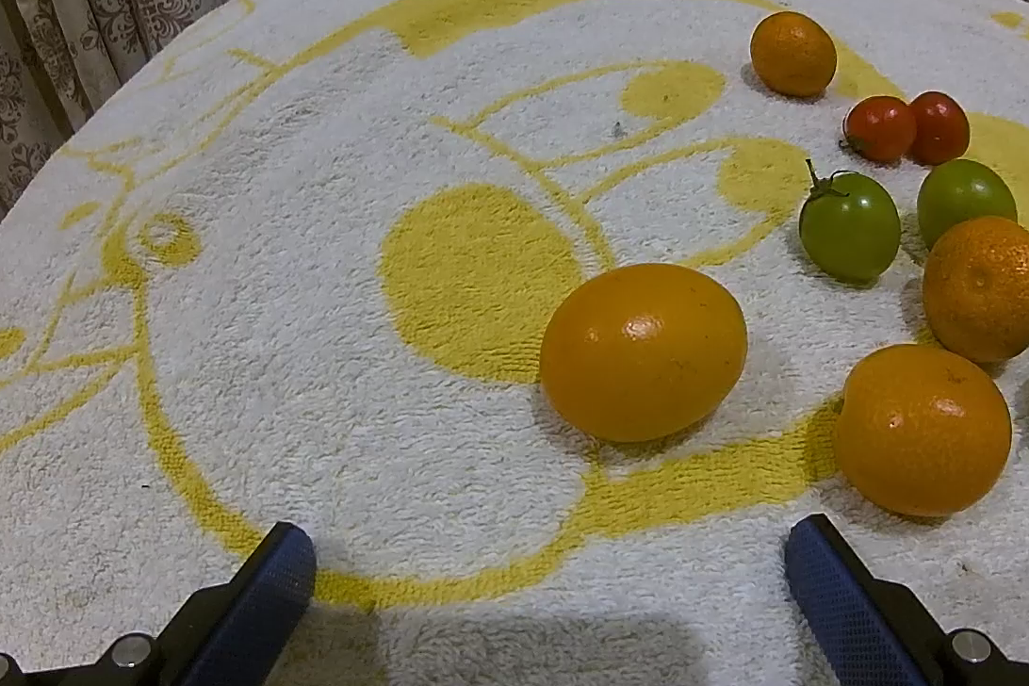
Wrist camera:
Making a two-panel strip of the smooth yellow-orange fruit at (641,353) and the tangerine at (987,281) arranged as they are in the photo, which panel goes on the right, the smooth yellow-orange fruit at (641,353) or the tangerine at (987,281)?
The tangerine.
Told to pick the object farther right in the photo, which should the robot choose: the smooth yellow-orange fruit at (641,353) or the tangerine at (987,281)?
The tangerine.
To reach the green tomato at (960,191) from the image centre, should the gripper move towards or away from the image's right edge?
Towards.
